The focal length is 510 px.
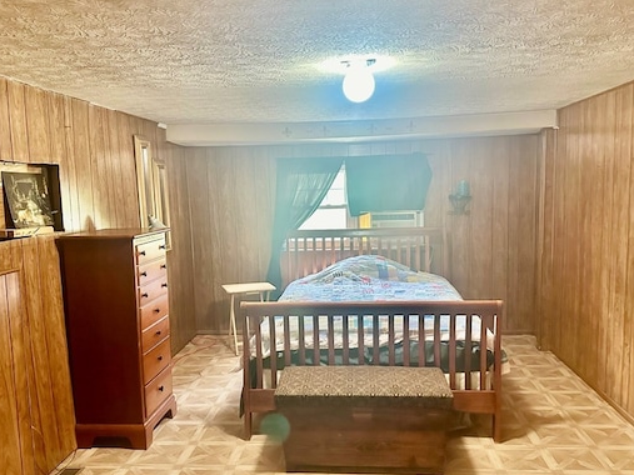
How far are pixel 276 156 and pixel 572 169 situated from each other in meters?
2.81

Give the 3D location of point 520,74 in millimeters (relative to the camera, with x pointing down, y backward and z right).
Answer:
(-923, -2888, 1154)

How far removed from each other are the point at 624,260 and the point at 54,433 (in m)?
3.66

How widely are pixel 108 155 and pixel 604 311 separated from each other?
3695mm

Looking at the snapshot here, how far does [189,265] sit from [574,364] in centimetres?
376

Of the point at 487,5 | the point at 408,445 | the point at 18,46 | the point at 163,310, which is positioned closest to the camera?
the point at 487,5

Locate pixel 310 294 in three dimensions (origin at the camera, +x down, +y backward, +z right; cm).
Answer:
(46, -412, -5)

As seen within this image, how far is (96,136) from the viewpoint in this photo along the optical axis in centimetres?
349

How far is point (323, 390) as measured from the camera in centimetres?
270

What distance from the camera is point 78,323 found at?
3.03 m

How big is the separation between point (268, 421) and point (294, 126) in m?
2.78

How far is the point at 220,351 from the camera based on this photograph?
16.3 feet

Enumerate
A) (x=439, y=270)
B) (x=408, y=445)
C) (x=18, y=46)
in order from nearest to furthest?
(x=18, y=46) < (x=408, y=445) < (x=439, y=270)

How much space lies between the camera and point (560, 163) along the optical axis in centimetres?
434

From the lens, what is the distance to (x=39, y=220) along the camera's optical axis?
2.87 m

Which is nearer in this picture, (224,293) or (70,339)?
(70,339)

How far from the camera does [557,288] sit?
448cm

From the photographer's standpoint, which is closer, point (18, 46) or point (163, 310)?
point (18, 46)

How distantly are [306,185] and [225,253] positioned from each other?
114 centimetres

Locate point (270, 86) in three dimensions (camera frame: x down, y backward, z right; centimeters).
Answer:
(-92, -312, -28)

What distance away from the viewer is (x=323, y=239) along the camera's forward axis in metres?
5.37

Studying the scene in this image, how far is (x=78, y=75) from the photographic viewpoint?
2.61 m
